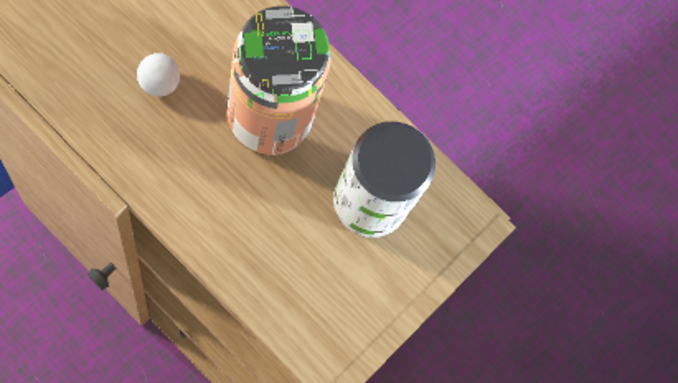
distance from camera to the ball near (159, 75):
941 millimetres
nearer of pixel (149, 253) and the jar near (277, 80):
the jar near (277, 80)
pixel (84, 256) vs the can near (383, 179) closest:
the can near (383, 179)
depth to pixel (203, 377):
1478 millimetres
